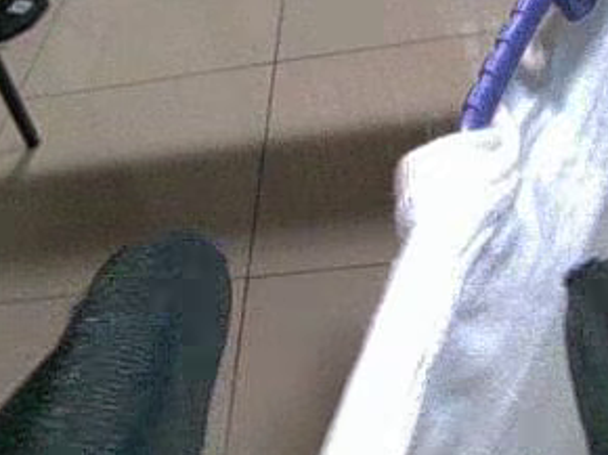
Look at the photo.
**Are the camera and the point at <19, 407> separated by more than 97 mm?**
no

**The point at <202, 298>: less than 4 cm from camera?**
no

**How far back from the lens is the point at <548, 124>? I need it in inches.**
7.8 in

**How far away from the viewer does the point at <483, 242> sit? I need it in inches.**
5.7 in

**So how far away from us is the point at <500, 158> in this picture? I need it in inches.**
5.9 in

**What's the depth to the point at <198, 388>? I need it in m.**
0.083 m

